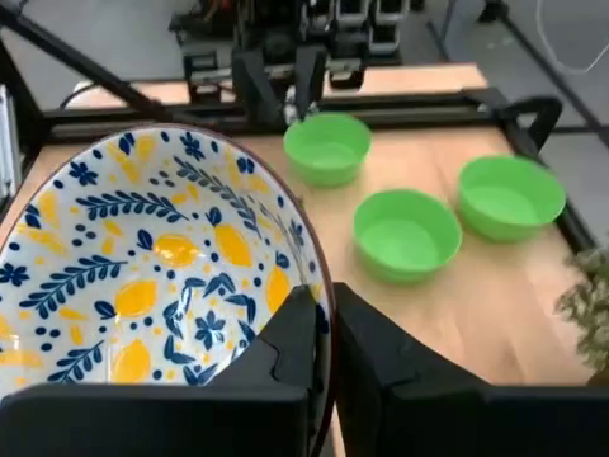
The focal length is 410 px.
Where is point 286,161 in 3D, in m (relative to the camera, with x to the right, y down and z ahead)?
(-0.028, -0.097, 0.601)

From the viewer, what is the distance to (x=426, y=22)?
273.5cm

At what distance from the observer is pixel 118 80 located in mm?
577

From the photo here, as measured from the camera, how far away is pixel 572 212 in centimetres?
52.3

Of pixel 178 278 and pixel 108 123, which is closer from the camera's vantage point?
pixel 178 278

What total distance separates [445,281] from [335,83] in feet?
0.820

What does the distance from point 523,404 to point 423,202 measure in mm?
485

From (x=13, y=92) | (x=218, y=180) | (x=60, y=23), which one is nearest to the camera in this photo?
(x=218, y=180)

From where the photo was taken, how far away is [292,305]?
0.292 ft

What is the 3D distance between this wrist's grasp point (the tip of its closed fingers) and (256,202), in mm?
36

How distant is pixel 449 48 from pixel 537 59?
0.493 m

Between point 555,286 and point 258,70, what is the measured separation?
394 millimetres

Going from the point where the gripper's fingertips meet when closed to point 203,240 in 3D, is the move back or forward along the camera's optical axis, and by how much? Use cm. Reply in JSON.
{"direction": "forward", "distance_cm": 4.0}

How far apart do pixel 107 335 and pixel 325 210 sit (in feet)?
1.354

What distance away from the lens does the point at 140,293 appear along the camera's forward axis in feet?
0.506

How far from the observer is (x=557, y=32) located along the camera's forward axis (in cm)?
267.3

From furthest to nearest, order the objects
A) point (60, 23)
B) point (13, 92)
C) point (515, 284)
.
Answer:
point (60, 23), point (13, 92), point (515, 284)

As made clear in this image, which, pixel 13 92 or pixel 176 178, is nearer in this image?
pixel 176 178

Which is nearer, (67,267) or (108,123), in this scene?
(67,267)

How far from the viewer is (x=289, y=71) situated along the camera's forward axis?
41.0cm

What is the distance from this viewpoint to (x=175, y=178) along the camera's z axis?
0.453ft

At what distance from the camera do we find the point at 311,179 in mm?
565

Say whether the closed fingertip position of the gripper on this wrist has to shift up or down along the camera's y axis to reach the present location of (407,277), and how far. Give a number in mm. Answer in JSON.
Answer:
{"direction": "down", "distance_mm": 33}

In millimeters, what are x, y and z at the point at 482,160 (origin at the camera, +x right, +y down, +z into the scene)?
(226, -87, 542)

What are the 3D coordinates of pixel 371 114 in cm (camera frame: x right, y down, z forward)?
(10.4, -18.0, 66.3)

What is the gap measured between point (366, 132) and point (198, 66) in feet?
0.857

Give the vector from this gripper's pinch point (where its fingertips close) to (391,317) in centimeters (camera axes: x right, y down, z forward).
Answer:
(8.9, 7.6, 33.6)
